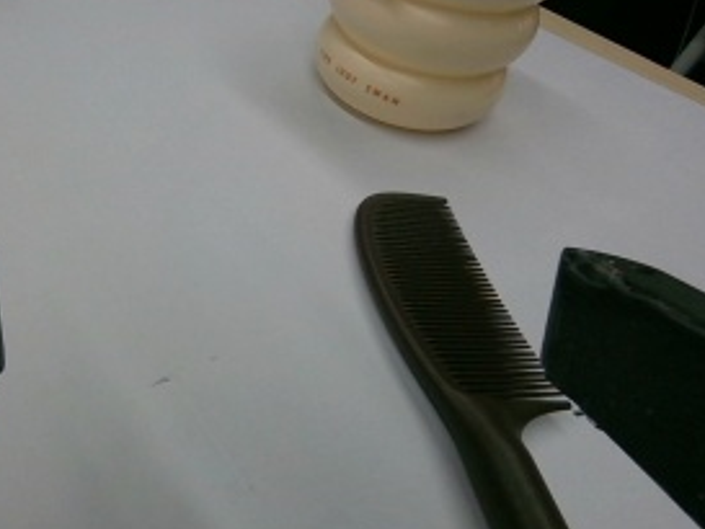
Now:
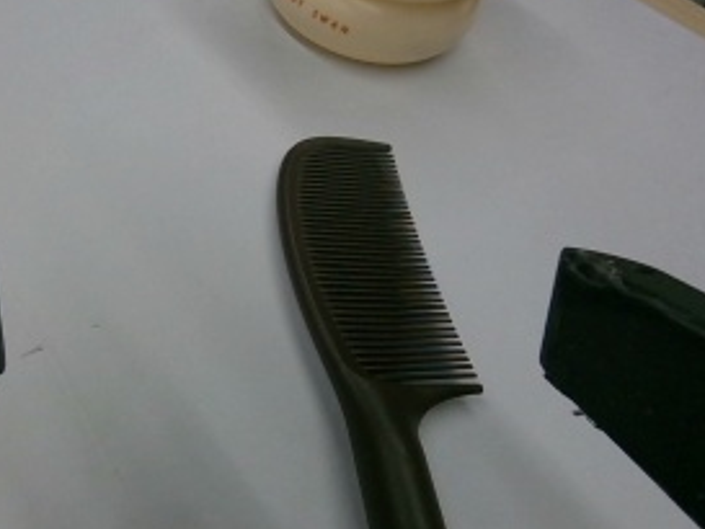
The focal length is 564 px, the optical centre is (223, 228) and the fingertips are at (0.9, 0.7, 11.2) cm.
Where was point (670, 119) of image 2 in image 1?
[689, 174]
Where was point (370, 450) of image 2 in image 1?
[482, 459]
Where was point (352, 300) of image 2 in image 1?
[441, 329]
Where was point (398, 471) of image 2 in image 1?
[513, 476]
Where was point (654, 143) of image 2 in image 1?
[678, 194]
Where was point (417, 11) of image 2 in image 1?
[454, 85]
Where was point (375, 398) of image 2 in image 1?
[478, 412]
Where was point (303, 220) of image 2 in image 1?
[385, 263]
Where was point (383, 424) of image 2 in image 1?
[490, 435]
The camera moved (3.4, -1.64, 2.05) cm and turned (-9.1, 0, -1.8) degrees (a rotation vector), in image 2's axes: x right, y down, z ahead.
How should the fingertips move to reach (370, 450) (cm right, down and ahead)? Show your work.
In image 1: (482, 459)
Lens distortion: small
Without the rotation = (482, 459) rotated by (9.1, 0, 1.8) degrees = (463, 367)
Shift in x = 463 - 370 = 93 px
Pixels from centre = 463 - 223 = 240 px
Depth = (focal length · move right - pixels from centre · move ahead) / shift = (564 · 3.4 - 240 · 2.05) / 93 = (1917.6 - 492) / 93 = 1425.6 / 93 = 15.3 cm
Right of the camera = (x - centre x) · depth / focal length = (370 - 223) · 15.3 / 564 = 4.0 cm
Down from the camera = (y - centre y) · depth / focal length = (450 - 228) · 15.3 / 564 = 6.0 cm
From the fingertips = (right, down, depth) - fingertips = (4.0, 6.0, 15.3) - (0.9, 0.7, 11.2) = (3.1, 5.3, 4.1) cm
If I closed now, would that point be between the fingertips? no
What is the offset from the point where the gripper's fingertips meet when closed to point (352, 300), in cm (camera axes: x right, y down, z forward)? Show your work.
In image 1: (441, 329)
Lens distortion: small
Without the rotation = (441, 329) rotated by (9.1, 0, 1.8) degrees = (436, 245)
Shift in x = 436 - 352 = 84 px
Pixels from centre = 436 - 223 = 213 px
Depth = (focal length · move right - pixels from centre · move ahead) / shift = (564 · 3.4 - 213 · 2.05) / 84 = (1917.6 - 436.65) / 84 = 1480.95 / 84 = 17.6 cm
Right of the camera = (x - centre x) · depth / focal length = (352 - 223) · 17.6 / 564 = 4.0 cm
Down from the camera = (y - centre y) · depth / focal length = (300 - 228) · 17.6 / 564 = 2.2 cm
From the fingertips = (right, down, depth) - fingertips = (4.0, 2.2, 17.6) - (0.9, 0.7, 11.2) = (3.1, 1.5, 6.4) cm
If I closed now, would that point be between the fingertips? no
